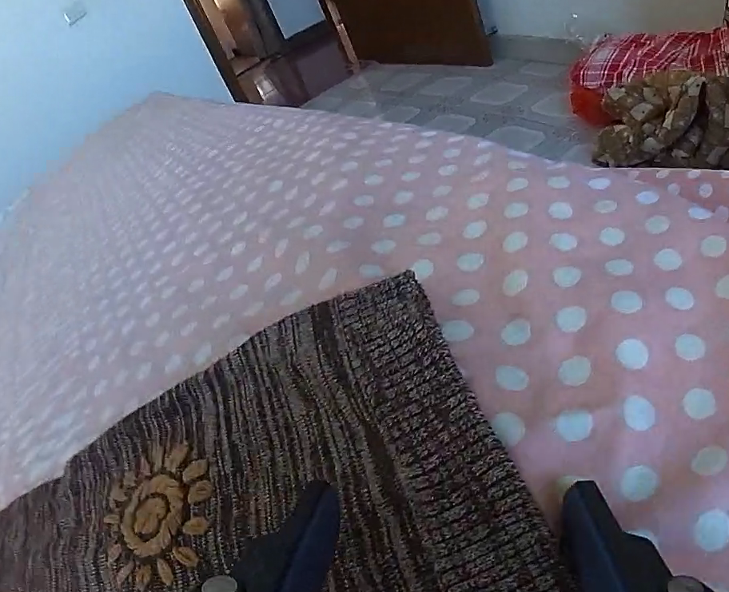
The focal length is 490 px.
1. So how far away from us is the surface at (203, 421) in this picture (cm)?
16.6 cm.
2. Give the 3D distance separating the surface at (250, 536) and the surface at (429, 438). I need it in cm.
5.9 cm.
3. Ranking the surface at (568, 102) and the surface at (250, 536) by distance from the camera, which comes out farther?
The surface at (568, 102).
